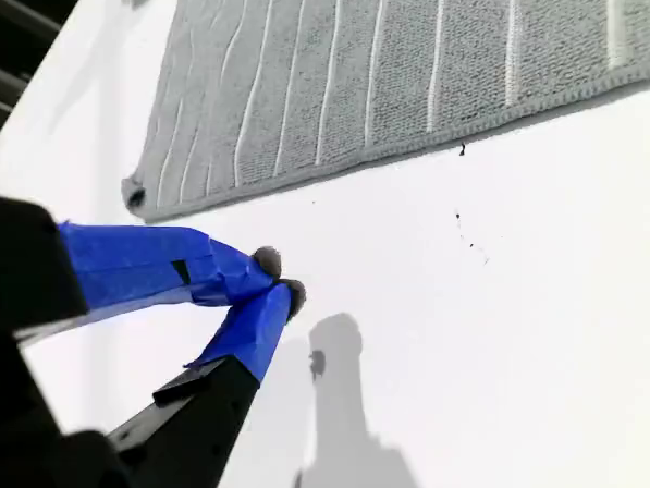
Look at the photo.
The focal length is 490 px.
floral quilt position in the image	not in this picture
